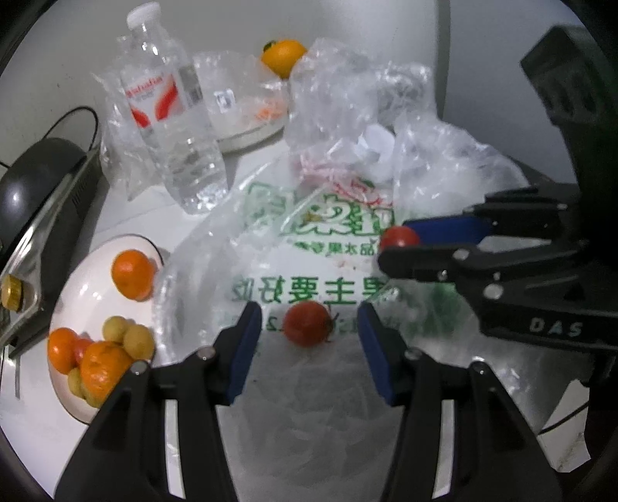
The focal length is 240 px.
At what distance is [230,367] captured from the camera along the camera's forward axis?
0.238 feet

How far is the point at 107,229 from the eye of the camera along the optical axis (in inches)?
9.62

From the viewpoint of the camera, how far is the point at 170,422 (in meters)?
0.104

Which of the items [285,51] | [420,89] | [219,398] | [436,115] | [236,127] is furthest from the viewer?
[285,51]

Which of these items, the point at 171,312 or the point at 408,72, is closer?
the point at 171,312

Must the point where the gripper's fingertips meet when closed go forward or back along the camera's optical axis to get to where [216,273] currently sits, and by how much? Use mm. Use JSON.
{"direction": "forward", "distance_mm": 28}

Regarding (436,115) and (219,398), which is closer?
(219,398)

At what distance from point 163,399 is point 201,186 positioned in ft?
0.651

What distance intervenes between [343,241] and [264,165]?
9.0 centimetres

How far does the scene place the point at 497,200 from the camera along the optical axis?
0.370 feet

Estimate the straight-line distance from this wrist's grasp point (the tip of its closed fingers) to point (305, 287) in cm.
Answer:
3.7

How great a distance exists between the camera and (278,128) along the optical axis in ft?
0.984

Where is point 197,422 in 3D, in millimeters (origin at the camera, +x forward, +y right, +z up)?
(45, -29, -46)

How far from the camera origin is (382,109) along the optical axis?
0.607 ft

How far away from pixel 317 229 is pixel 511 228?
5.80 inches

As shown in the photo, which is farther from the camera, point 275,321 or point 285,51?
point 285,51

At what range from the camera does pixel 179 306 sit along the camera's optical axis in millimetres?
116

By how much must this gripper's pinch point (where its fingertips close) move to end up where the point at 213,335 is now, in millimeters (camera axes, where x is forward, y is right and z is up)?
(5, -59, -20)

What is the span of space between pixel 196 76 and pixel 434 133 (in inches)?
8.83

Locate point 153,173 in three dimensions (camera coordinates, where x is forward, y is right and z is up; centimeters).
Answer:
(28.4, -22.7, 11.2)

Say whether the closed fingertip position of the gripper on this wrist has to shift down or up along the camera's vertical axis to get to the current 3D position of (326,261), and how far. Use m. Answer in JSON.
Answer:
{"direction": "up", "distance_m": 0.025}

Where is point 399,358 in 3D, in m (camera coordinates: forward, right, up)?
(0.075, 0.034, -0.040)

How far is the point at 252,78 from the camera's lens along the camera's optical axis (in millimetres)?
256

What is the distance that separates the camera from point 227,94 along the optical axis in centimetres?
25.3

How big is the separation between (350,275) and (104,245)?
0.241 metres

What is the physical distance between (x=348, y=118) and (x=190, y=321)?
0.651ft

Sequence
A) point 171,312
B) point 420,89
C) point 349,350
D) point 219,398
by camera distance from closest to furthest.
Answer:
1. point 219,398
2. point 171,312
3. point 349,350
4. point 420,89
